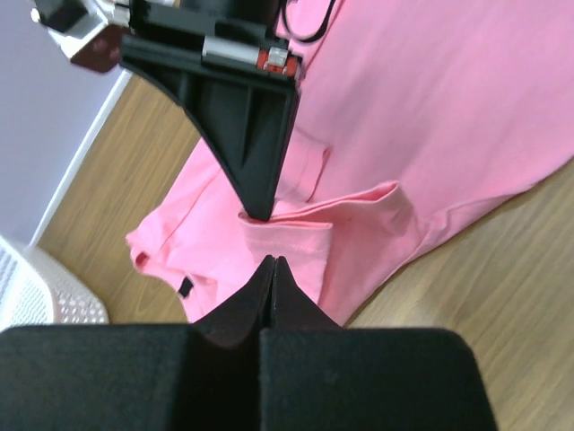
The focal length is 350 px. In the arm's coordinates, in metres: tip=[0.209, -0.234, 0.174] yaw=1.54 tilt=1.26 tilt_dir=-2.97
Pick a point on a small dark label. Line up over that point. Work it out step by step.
Small dark label: pixel (186, 287)
Where the gripper would land: (387, 294)
Error right in the image ≈ -0.222 m
Error up in the image ≈ 0.019 m
Image right, in the arm's axes = (cos(yaw), sin(yaw)) = (cos(1.54), sin(1.54)) = (0.031, 1.000)
Image up, in the arm's axes = (-sin(yaw), cos(yaw)) = (-1.000, 0.031)
Move = error right · image right + error up · image up = -0.222 · (0.031, 1.000) + 0.019 · (-1.000, 0.031) = (-0.026, -0.221) m
New position = tip + move = (0.209, -0.234) + (-0.026, -0.221) = (0.183, -0.455) m
Distance to move = √((-0.026)² + (-0.221)²) = 0.223 m
Lined up before moving (within 0.02 m)? 0.223 ≥ 0.02, so no
